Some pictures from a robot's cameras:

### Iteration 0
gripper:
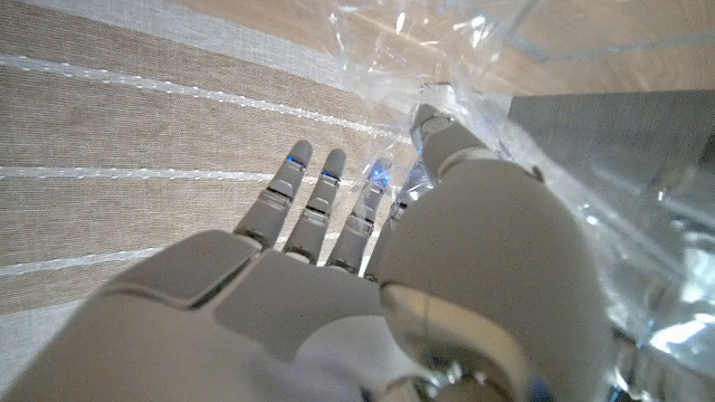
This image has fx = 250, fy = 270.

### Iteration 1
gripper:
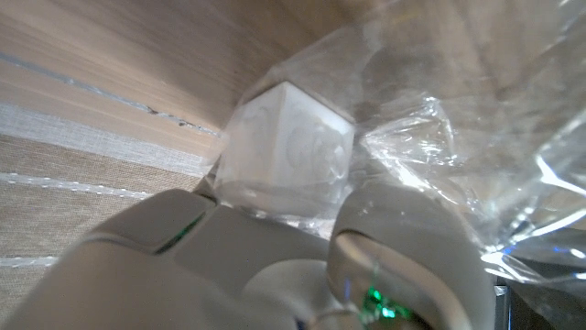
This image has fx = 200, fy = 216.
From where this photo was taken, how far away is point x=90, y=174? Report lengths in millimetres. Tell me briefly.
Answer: 321 mm, roughly.
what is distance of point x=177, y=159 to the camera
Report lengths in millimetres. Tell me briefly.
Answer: Approximately 404 mm.
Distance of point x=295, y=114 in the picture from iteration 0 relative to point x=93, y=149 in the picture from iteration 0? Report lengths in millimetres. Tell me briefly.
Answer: My estimate is 251 mm.
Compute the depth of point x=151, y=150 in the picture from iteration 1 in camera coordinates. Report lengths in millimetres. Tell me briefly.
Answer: 376 mm from the camera.
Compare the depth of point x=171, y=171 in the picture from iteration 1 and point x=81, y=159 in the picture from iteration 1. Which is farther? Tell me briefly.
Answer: I'd go with point x=171, y=171 in the picture from iteration 1.
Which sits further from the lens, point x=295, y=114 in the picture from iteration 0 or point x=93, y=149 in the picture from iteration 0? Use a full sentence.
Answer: Point x=295, y=114 in the picture from iteration 0 is the farther one.
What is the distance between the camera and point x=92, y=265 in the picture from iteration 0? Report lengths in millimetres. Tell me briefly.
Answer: That's 313 mm.
